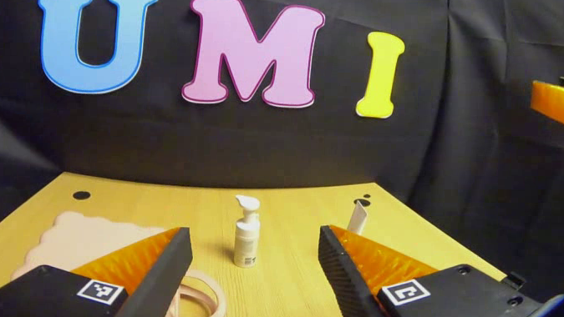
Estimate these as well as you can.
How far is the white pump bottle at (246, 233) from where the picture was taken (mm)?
Depth: 477 millimeters.

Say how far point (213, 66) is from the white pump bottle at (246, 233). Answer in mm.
Straight line: 446 millimeters.

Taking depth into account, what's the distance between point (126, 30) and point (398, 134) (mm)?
About 914 millimeters.

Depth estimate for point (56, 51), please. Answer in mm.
It's about 453 millimeters away.

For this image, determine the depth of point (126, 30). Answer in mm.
Roughly 497 millimeters from the viewpoint.

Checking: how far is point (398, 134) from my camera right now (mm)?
Looks like 878 millimeters.

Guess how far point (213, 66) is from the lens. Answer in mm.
It's 604 millimeters away.

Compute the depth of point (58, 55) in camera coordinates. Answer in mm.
It's roughly 461 millimeters from the lens.

